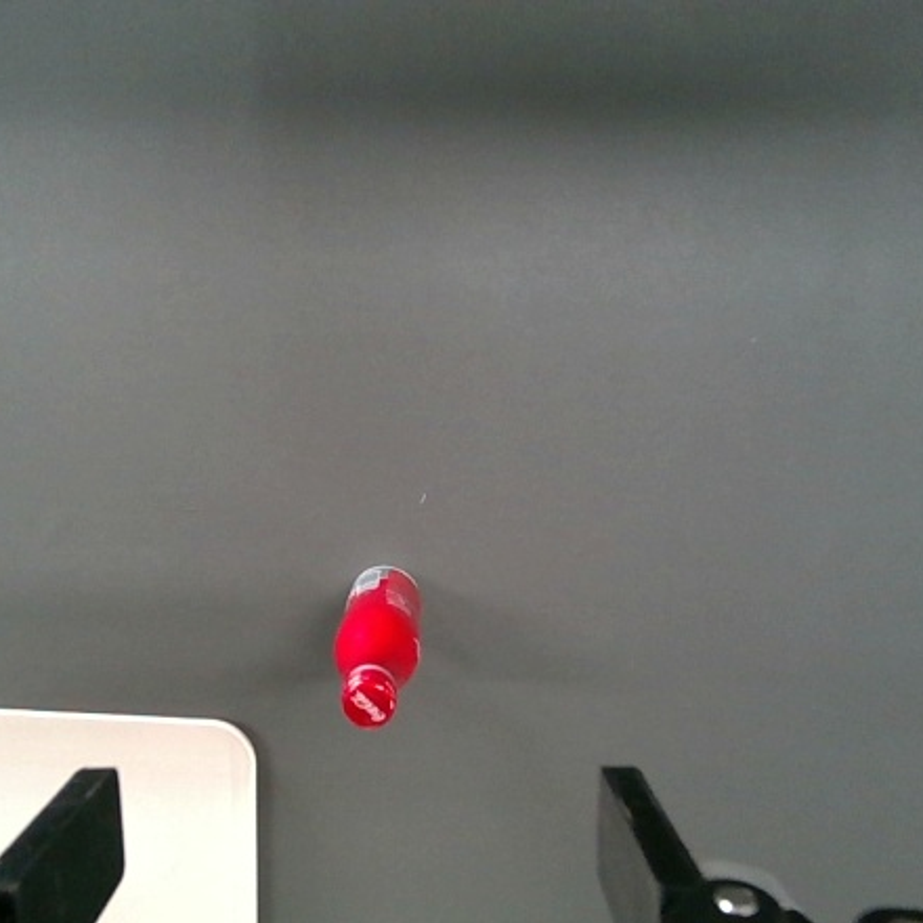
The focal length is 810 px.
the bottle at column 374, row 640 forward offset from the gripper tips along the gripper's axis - 30.1 cm
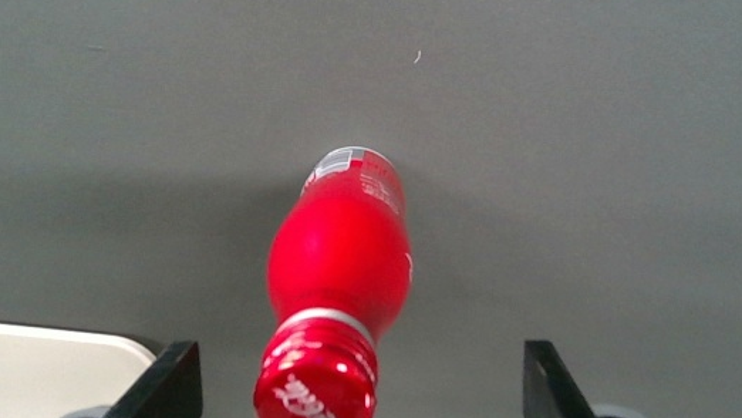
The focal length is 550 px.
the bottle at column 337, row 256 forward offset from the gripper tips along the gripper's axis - 1.2 cm
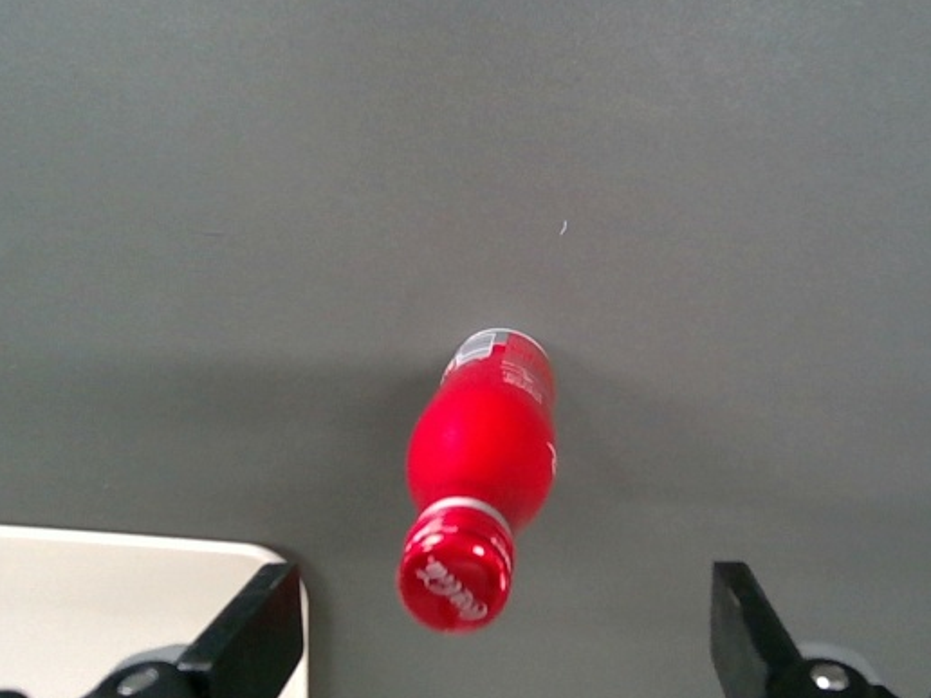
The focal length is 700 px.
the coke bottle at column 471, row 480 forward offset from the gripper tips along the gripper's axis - 4.4 cm
